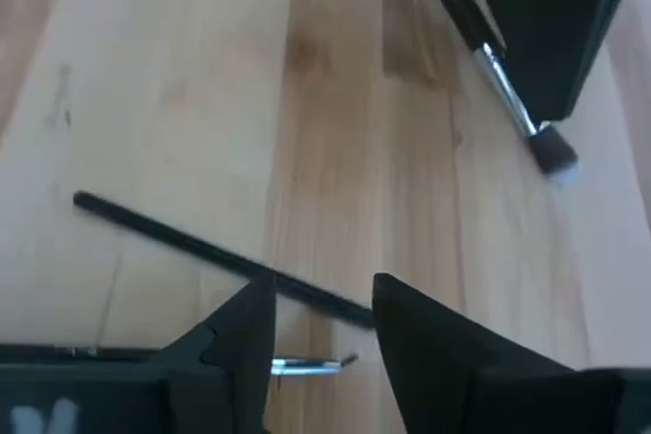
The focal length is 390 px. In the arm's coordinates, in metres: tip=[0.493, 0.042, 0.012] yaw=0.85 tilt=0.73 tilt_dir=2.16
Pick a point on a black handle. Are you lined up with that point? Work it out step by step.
Black handle: pixel (189, 247)
Going straight down, the gripper lands at: (304, 294)
Error right in the picture ≈ -0.038 m
Error up in the picture ≈ 0.013 m
Picture right, in the arm's axes = (cos(yaw), sin(yaw)) = (cos(0.85), sin(0.85)) = (0.660, 0.751)
Picture up, in the arm's axes = (-sin(yaw), cos(yaw)) = (-0.751, 0.660)
Move = error right * picture right + error up * picture up = -0.038 * (0.660, 0.751) + 0.013 * (-0.751, 0.660) = (-0.035, -0.020) m
Goal = tip + move = (0.493, 0.042) + (-0.035, -0.020) = (0.458, 0.022) m
Length of the move = sqrt((-0.035)^2 + (-0.020)^2) = 0.040 m
Lined up (within 0.02 m)? 0.040 >= 0.02, so no
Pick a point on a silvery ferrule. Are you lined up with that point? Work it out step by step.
Silvery ferrule: pixel (303, 367)
Going straight down, the gripper lands at: (304, 294)
Error right in the picture ≈ 0.000 m
Error up in the picture ≈ -0.023 m
Picture right, in the arm's axes = (cos(yaw), sin(yaw)) = (cos(0.85), sin(0.85)) = (0.660, 0.751)
Picture up, in the arm's axes = (-sin(yaw), cos(yaw)) = (-0.751, 0.660)
Move = error right * picture right + error up * picture up = 0.000 * (0.660, 0.751) + (-0.023) * (-0.751, 0.660) = (0.017, -0.015) m
Goal = tip + move = (0.493, 0.042) + (0.017, -0.015) = (0.510, 0.027) m
Length of the move = sqrt(0.017^2 + (-0.015)^2) = 0.023 m
Lined up (within 0.02 m)? 0.023 >= 0.02, so no
